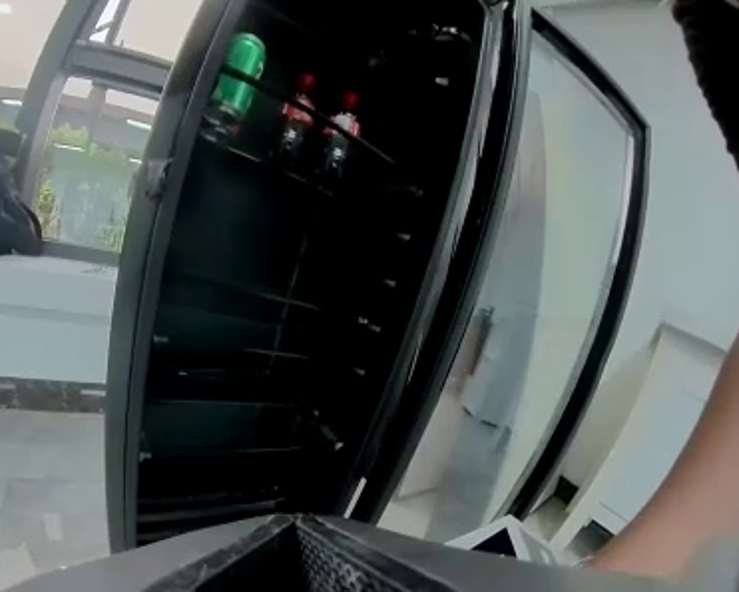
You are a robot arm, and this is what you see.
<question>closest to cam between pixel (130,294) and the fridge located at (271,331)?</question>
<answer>Pixel (130,294)</answer>
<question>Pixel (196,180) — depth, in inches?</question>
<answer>18 inches</answer>
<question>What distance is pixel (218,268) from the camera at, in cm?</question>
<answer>50 centimeters</answer>
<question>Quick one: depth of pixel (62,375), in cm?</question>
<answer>48 centimeters</answer>
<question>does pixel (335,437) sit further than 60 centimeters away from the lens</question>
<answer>No</answer>
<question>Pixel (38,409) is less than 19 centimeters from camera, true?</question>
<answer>No</answer>
